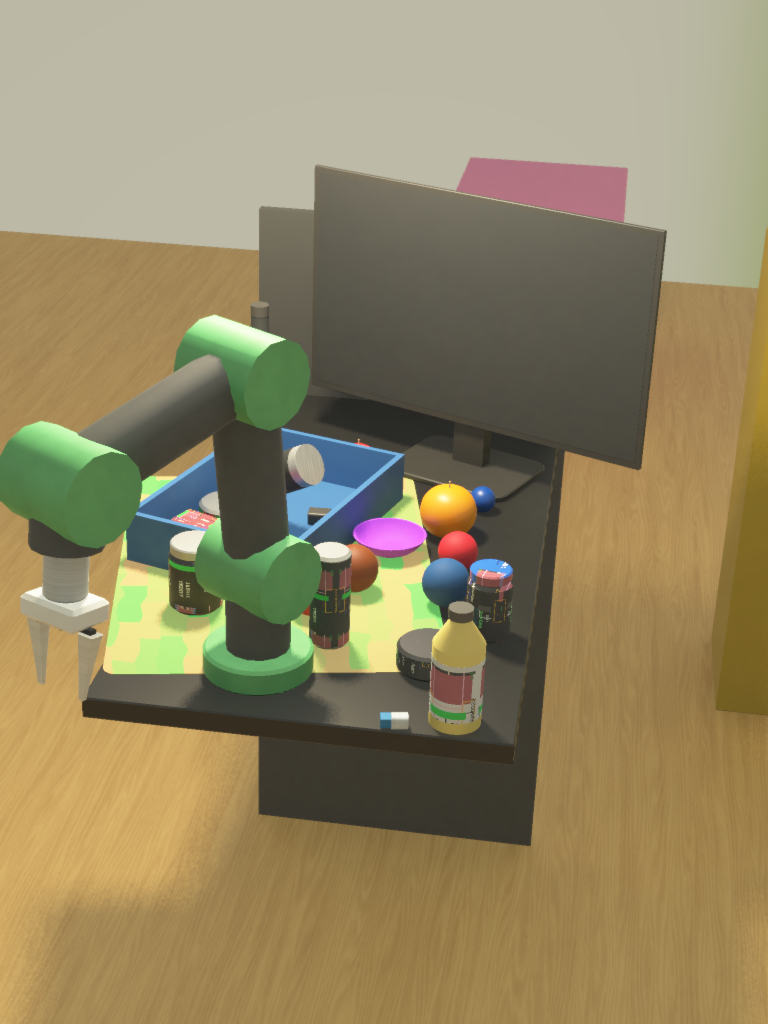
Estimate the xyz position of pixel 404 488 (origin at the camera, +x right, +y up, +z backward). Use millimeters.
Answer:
(32, 37, -2635)

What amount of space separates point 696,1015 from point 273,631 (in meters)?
1.304

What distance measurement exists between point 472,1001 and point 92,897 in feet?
2.453

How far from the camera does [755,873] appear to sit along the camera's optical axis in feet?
10.727

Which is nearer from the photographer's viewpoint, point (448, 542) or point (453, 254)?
point (448, 542)

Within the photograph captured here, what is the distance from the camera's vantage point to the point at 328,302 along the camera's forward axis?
273.0 cm

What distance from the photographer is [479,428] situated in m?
2.659

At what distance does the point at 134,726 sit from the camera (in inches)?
144.44

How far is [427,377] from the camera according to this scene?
267.7 cm

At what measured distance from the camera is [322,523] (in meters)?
2.340

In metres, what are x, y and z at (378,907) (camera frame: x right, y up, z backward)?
(-0.010, -0.743, -3.139)

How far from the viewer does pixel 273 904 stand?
10.291 ft

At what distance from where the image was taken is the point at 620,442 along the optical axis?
252.9cm

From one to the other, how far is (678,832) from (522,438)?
3.751ft

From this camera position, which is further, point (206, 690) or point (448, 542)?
point (448, 542)

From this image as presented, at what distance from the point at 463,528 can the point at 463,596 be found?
0.671ft

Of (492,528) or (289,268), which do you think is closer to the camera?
(492,528)

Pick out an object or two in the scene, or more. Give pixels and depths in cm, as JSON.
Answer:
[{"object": "plug", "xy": [394, 720], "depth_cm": 199.9}, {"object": "bottle", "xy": [457, 673], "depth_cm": 196.5}]
